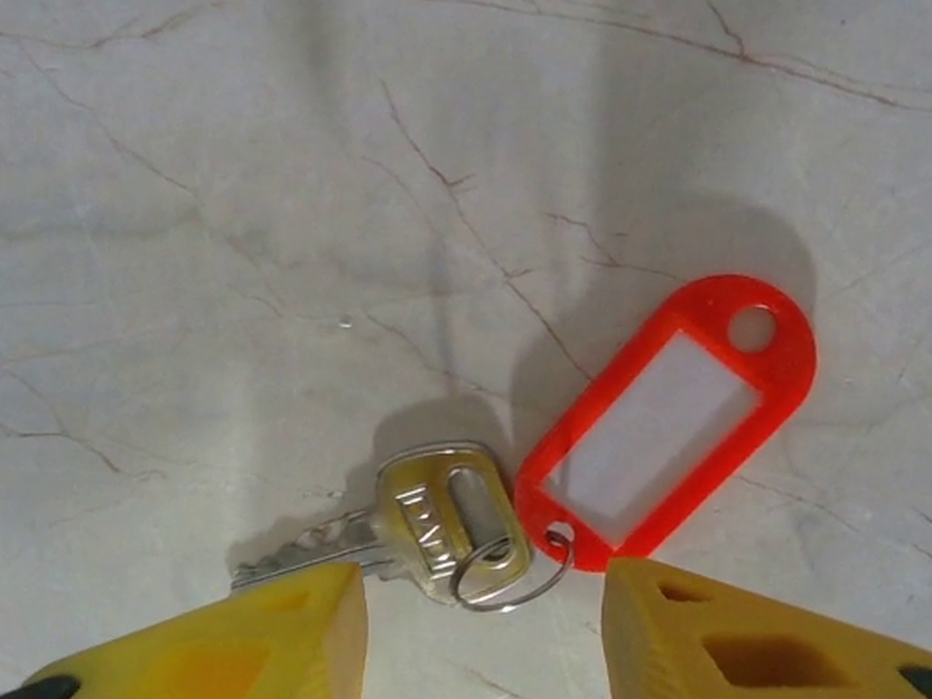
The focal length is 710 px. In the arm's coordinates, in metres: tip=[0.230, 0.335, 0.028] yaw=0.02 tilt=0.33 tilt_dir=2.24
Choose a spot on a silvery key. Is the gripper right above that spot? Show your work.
Silvery key: at (439, 515)
Spot straight below the gripper: (499, 549)
Offset right in the image ≈ -0.009 m
Offset up in the image ≈ 0.005 m
Image right, in the arm's axes = (cos(yaw), sin(yaw)) = (cos(0.02), sin(0.02)) = (1.000, 0.020)
Image up, in the arm's axes = (-sin(yaw), cos(yaw)) = (-0.020, 1.000)
Move = offset right × image right + offset up × image up = -0.009 × (1.000, 0.020) + 0.005 × (-0.020, 1.000) = (-0.009, 0.005) m
Goal = tip + move = (0.230, 0.335) + (-0.009, 0.005) = (0.221, 0.340) m
Distance to move = √((-0.009)² + 0.005²) = 0.010 m
Lined up (within 0.02 m)? 0.010 < 0.02, so yes
